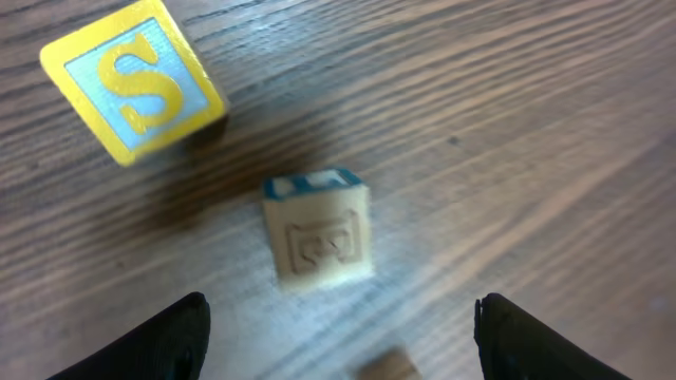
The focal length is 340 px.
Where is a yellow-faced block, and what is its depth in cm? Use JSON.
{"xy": [123, 67], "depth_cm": 7.7}
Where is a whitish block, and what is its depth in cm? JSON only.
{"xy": [315, 205], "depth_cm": 9.5}
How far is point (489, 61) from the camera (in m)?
0.13
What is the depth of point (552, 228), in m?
0.16
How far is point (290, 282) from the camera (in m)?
0.10
